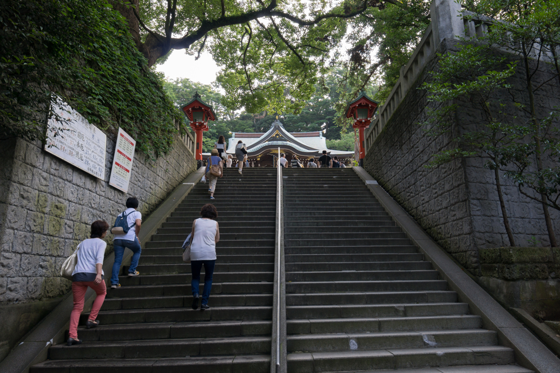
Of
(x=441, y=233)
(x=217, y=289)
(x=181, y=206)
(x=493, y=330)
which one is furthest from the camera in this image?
(x=181, y=206)

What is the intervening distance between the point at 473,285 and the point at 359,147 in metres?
10.8

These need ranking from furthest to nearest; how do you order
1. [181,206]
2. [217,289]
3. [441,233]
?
[181,206] > [441,233] > [217,289]

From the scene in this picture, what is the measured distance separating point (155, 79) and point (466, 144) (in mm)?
6884

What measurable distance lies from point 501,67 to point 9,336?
26.7 feet

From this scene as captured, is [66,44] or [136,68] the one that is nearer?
[66,44]

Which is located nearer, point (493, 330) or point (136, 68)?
point (493, 330)

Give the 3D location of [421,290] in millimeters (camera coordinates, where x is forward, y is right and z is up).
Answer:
(4820, 2117, -1546)

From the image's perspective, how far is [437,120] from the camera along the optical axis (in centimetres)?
583

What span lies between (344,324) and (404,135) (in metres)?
5.16

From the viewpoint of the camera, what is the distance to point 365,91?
15773 millimetres

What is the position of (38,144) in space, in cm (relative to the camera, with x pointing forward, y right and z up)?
(403, -302, 52)

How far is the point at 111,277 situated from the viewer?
4.80 meters

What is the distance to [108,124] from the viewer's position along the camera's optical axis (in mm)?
5672

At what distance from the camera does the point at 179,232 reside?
6.88 meters

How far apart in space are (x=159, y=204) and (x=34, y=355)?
4.93 m

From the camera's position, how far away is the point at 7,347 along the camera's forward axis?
349cm

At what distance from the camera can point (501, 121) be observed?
550 cm

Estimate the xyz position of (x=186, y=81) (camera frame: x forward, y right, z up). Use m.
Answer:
(35.25, -10.17, 11.48)

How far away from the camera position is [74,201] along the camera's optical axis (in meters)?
4.75

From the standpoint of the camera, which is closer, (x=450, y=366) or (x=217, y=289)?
(x=450, y=366)

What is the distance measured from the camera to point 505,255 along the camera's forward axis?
4.25 m

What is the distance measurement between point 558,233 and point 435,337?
3209mm
